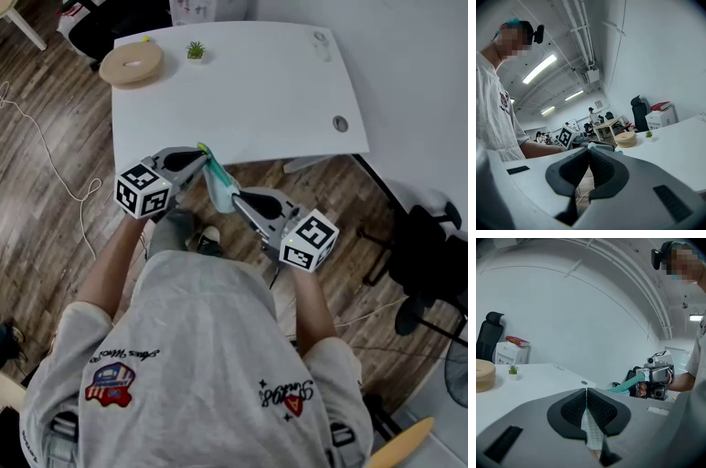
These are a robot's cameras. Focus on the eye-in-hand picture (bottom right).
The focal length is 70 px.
Input: Pixel x=639, y=312 is how far from the camera, in cm? Number only.
Output: 153.4
Input: Compare the depth of pixel x=614, y=317 and pixel x=626, y=349; which is closer to the camera?
Output: pixel x=614, y=317
Input: If I'm looking through this camera, how far away is pixel x=563, y=373, in cm? Number only.
Output: 68.6
Input: Can you tell how far pixel x=539, y=296 is from the camera, in cm? Number only.
Output: 66.7
Input: Distance of pixel x=541, y=362 from the lens, in cm? Number only.
Output: 83.5
Input: From this vantage point, how far off is pixel x=547, y=398, in cm? Number only.
Output: 5.9
